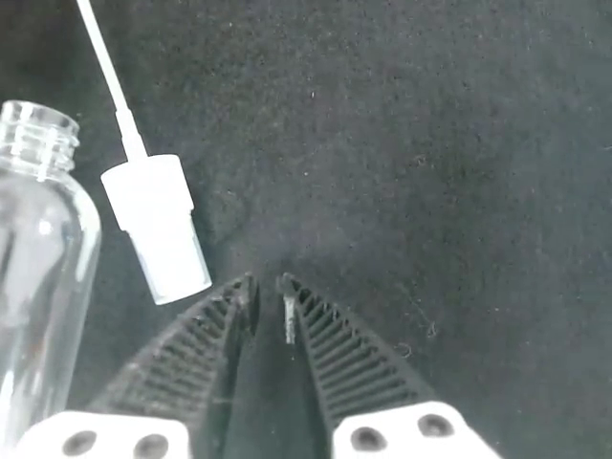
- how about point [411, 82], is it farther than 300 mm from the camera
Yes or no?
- No
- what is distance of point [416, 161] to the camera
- 16.5 cm
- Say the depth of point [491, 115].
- 17.6 cm
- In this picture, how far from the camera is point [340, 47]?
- 16.2 cm
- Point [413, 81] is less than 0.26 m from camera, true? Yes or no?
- Yes
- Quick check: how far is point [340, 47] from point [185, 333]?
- 11.7 cm
